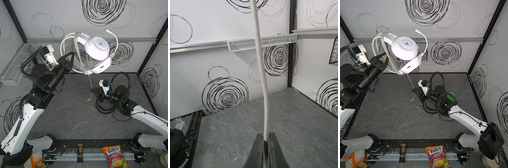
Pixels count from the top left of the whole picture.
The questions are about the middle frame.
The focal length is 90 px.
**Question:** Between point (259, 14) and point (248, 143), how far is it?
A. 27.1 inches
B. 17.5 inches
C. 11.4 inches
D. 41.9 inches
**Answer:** A

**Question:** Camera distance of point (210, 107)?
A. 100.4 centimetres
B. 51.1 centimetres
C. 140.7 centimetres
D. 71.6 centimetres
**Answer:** D

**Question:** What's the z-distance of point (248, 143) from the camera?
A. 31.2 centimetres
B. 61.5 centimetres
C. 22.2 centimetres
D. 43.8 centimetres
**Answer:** D

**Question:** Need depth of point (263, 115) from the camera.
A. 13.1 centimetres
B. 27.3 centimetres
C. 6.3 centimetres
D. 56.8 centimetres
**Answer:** D

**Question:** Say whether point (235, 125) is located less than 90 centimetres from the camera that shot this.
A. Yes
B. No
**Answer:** A

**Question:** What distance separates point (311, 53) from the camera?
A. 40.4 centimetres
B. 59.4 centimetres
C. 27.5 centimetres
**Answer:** B

